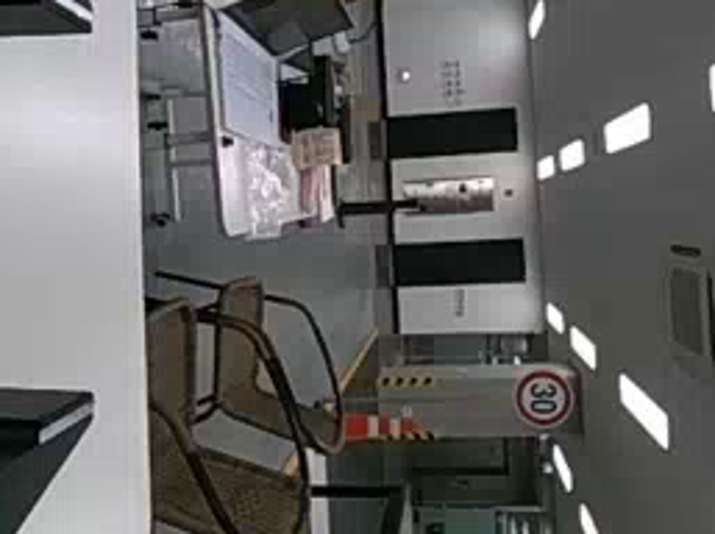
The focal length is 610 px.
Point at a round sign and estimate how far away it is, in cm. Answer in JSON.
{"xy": [541, 387], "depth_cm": 468.6}
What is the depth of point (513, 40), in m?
7.283
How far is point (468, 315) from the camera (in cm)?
751.5
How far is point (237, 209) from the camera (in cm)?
125.5
